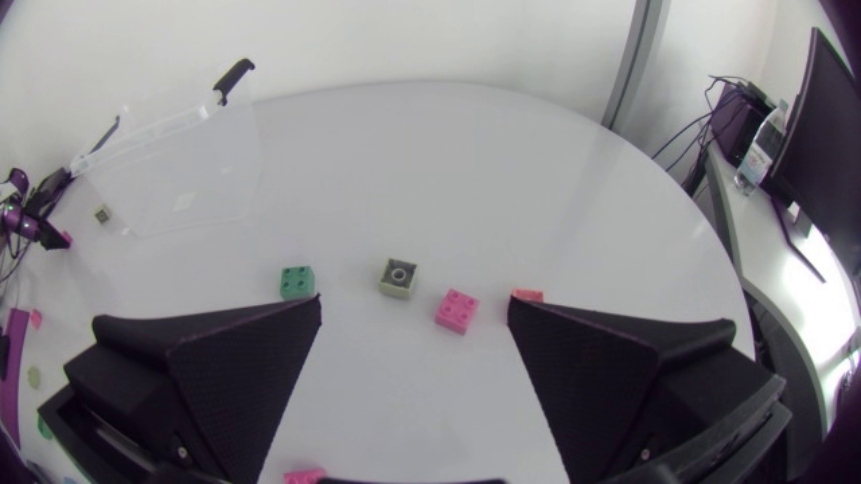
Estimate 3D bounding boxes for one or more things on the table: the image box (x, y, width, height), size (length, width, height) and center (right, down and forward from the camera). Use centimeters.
pink toy brick: [435, 289, 44, 46]; [3.3, 3.1, 2.2]; [2.4, 6.8, 28.1] cm
green toy brick: [378, 258, 39, 40]; [3.5, 3.4, 2.2]; [-3.0, 3.9, 30.1] cm

